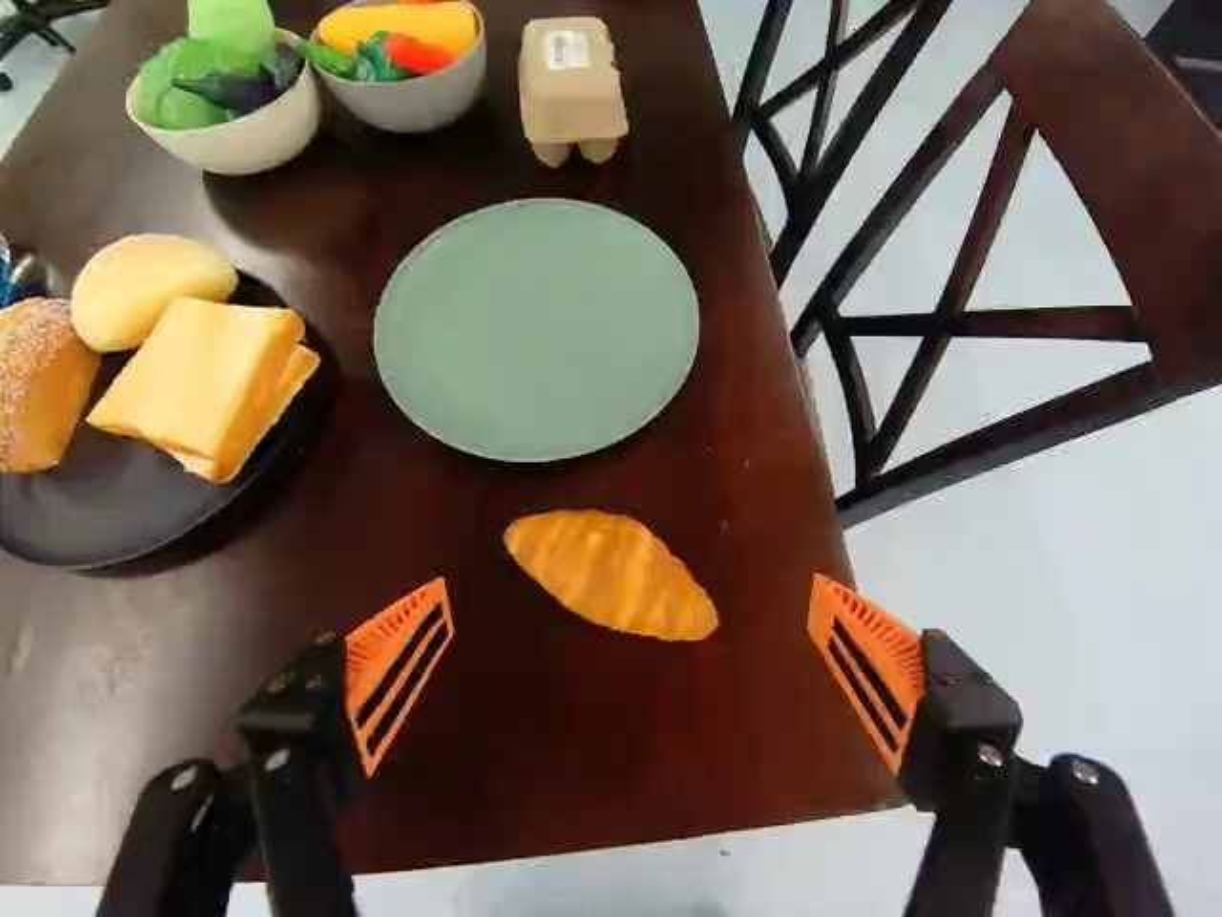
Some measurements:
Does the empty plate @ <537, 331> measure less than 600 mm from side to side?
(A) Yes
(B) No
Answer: (A) Yes
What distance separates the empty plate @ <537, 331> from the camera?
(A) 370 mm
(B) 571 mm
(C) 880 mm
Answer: (A) 370 mm
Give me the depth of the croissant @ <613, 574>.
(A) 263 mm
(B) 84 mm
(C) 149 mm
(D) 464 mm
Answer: (A) 263 mm
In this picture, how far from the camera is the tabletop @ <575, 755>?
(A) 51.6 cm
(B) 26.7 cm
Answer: (B) 26.7 cm
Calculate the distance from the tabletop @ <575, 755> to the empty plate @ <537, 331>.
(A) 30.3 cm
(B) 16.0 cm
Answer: (A) 30.3 cm
